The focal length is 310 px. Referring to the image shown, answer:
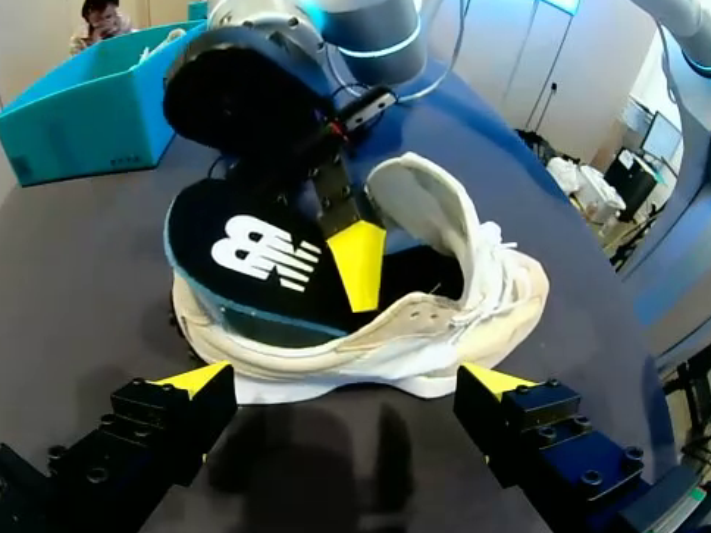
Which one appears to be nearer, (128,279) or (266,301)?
(266,301)

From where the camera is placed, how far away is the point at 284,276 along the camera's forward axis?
128 millimetres

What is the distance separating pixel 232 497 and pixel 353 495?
81 mm

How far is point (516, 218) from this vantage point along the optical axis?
14.65 inches

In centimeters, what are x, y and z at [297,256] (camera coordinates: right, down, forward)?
(-2.6, -0.5, 13.8)

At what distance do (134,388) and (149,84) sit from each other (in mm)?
371

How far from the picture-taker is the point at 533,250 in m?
0.34

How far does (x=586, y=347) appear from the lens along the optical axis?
264 millimetres

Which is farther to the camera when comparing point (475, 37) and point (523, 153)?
point (475, 37)

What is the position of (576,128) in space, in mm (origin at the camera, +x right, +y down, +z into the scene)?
(1894, -1136, 1951)

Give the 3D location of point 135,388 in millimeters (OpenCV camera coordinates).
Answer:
(-63, 37, 69)

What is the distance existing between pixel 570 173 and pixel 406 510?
2.43 m

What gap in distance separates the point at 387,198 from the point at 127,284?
0.24 m

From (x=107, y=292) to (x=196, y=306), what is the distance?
0.575 feet

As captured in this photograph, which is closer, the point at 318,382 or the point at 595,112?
the point at 318,382

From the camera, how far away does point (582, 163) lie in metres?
2.21

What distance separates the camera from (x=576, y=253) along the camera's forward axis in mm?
354

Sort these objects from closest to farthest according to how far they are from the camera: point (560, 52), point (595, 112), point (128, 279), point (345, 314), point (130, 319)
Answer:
point (345, 314) → point (130, 319) → point (128, 279) → point (560, 52) → point (595, 112)

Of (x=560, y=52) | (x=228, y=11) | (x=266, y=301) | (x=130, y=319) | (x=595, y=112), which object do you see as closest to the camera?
(x=266, y=301)

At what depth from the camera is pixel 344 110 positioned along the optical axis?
0.15 metres

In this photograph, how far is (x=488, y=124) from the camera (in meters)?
0.56

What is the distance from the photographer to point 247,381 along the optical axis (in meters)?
0.18

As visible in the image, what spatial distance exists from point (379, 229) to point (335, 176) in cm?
3.7
